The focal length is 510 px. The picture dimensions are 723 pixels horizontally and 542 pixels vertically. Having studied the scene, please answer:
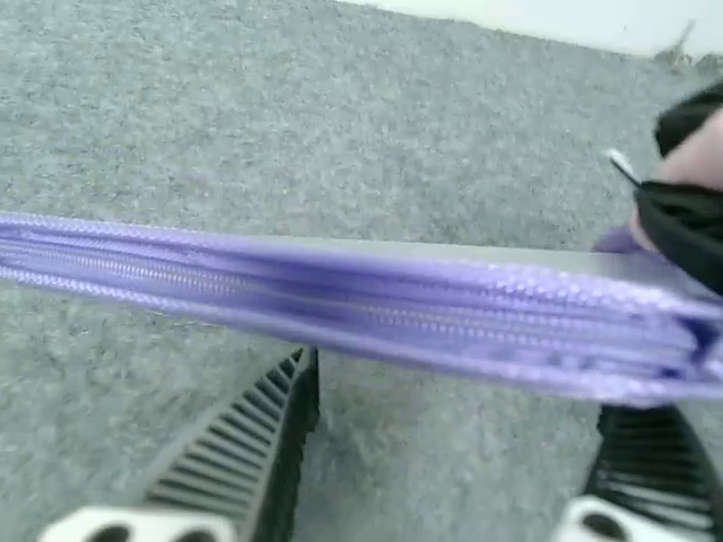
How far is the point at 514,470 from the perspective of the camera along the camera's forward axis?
0.909 feet

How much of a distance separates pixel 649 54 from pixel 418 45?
0.330 m

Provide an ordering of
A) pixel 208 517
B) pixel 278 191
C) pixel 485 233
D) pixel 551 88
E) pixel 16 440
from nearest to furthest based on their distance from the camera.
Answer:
1. pixel 208 517
2. pixel 16 440
3. pixel 278 191
4. pixel 485 233
5. pixel 551 88

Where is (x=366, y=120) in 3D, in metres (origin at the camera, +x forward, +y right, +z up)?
(0.386, 0.005, 0.114)

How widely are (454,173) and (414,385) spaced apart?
17.8cm

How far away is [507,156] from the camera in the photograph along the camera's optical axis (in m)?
0.420

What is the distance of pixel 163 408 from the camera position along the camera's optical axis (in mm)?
235

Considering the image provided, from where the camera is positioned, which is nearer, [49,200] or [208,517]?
[208,517]

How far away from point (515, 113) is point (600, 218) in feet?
0.392

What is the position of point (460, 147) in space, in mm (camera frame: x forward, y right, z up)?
(406, 80, 99)

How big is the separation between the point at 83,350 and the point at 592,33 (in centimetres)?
58.7

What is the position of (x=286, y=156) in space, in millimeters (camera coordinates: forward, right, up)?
(340, -49, 77)

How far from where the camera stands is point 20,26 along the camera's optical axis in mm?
324

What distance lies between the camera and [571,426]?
304mm

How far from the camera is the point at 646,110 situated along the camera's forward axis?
0.539m

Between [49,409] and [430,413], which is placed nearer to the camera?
[49,409]

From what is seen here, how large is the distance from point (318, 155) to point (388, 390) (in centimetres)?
16.8

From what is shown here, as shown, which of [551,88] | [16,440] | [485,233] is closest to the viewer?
[16,440]

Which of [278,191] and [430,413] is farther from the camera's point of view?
[278,191]

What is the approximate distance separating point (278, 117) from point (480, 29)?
0.890 feet

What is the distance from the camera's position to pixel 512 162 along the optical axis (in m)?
0.417

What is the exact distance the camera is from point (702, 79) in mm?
630

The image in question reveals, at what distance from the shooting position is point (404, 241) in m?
0.335
